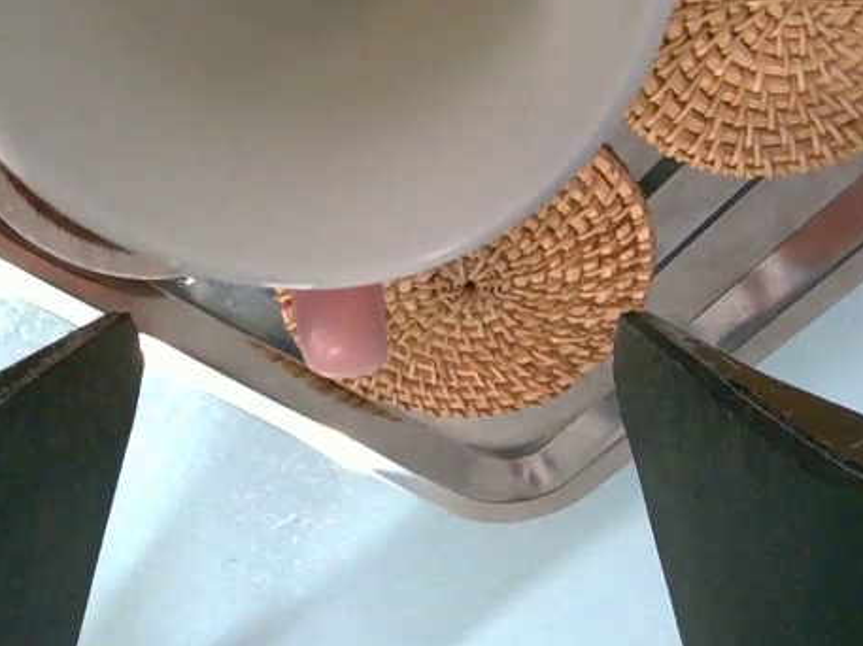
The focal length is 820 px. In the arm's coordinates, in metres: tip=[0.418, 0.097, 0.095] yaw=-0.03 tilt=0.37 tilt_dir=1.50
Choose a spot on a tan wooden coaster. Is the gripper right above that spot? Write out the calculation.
Tan wooden coaster: pixel (503, 320)
Where the gripper would land: (375, 323)
Gap right in the picture ≈ 0.038 m
Gap up in the picture ≈ -0.052 m
Picture right, in the arm's axes = (cos(yaw), sin(yaw)) = (cos(-0.03), sin(-0.03)) = (1.000, -0.030)
Picture up, in the arm's axes = (-sin(yaw), cos(yaw)) = (0.030, 1.000)
Move = gap right * picture right + gap up * picture up = 0.038 * (1.000, -0.030) + (-0.052) * (0.030, 1.000) = (0.036, -0.053) m
New position = tip + move = (0.418, 0.097) + (0.036, -0.053) = (0.454, 0.044) m
Distance to move = sqrt(0.036^2 + (-0.053)^2) = 0.064 m
Lined up (within 0.02 m)? 0.064 >= 0.02, so no
